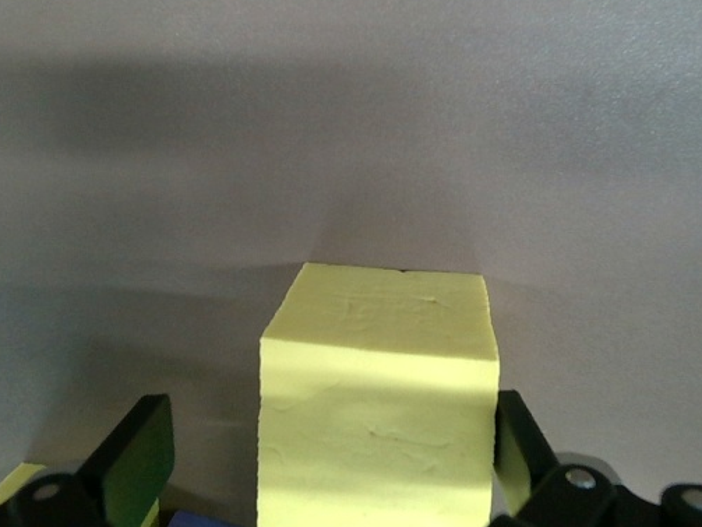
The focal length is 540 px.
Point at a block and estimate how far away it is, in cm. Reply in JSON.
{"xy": [378, 373], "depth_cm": 13.4}
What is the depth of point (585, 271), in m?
0.182
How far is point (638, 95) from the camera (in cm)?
16.8
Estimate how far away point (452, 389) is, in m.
0.133
